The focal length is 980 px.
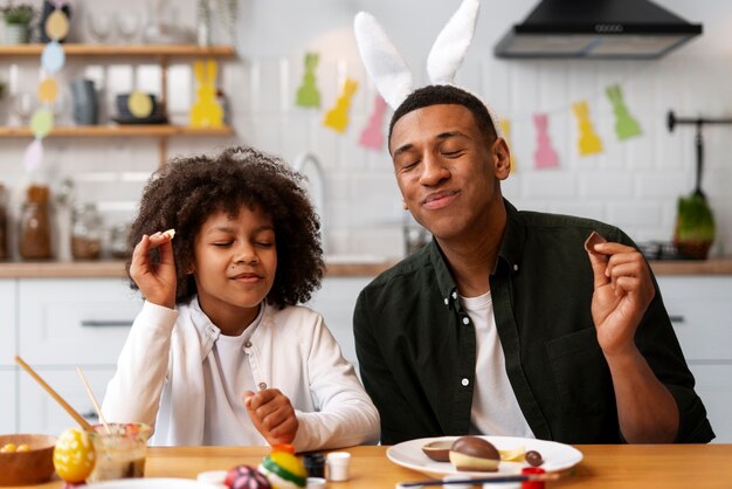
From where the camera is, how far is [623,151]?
4.12 m

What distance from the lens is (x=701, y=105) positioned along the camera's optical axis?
4.11m

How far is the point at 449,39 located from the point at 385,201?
6.94 ft

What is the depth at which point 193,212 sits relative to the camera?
77.5 inches

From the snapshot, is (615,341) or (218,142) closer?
(615,341)

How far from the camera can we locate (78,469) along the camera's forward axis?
1.19 meters

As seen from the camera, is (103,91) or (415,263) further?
(103,91)

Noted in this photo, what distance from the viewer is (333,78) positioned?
162 inches

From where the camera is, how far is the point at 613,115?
13.5 feet

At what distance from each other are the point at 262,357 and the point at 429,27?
252 cm

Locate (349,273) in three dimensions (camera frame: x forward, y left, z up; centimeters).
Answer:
(347, 6, -10)

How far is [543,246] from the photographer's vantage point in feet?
6.75

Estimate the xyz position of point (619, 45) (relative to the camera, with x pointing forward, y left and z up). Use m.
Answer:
(3.83, -0.99, 0.78)

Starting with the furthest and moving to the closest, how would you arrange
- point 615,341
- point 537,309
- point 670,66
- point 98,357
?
point 670,66, point 98,357, point 537,309, point 615,341

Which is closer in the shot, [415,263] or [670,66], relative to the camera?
[415,263]

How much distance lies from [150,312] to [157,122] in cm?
239

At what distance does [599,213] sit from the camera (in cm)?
413

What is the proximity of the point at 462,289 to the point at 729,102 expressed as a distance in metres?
2.55

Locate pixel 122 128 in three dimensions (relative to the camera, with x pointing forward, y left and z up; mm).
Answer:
(3920, 973, 465)

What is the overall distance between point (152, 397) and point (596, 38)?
8.46 ft

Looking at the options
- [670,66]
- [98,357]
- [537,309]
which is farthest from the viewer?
[670,66]

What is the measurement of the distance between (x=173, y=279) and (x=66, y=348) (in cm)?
187

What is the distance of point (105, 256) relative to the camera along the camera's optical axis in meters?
4.07
